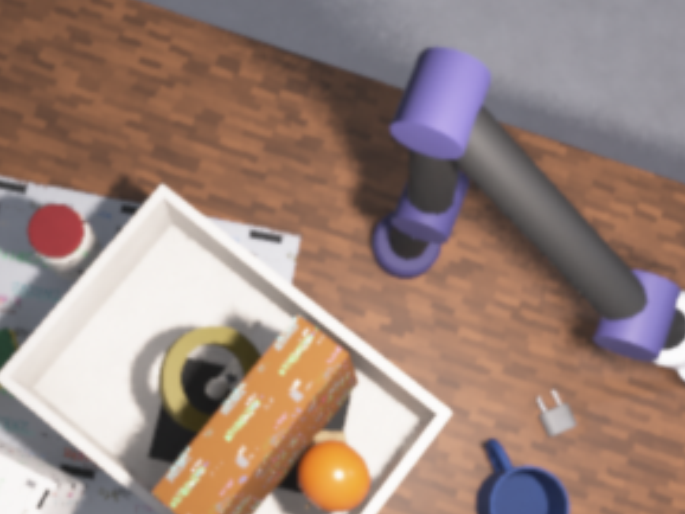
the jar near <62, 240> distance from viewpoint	1085 millimeters
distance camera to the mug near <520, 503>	1175 millimeters
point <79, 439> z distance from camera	1042 millimeters
